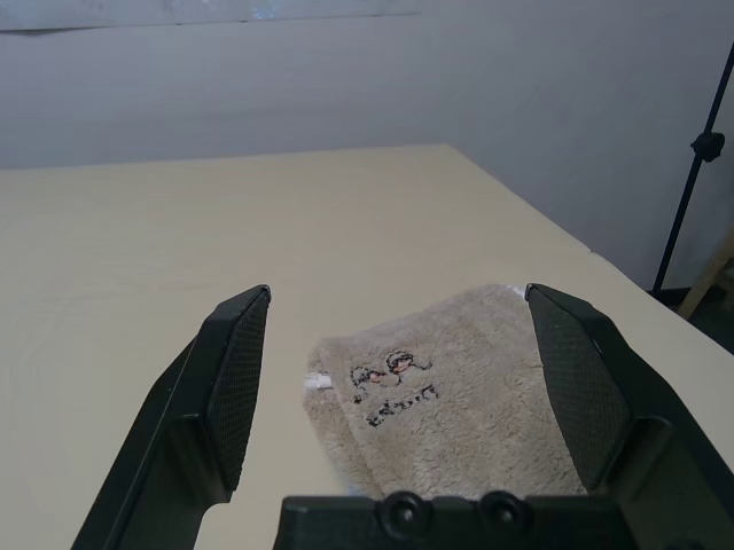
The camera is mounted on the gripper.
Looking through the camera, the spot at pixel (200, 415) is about 3.1 inches away.
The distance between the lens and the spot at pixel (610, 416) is 3.3 inches.
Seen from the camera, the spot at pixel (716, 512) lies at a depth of 2.5 inches.
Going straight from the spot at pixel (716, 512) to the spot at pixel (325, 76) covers 39.5 inches.
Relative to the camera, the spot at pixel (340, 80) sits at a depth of 37.8 inches.
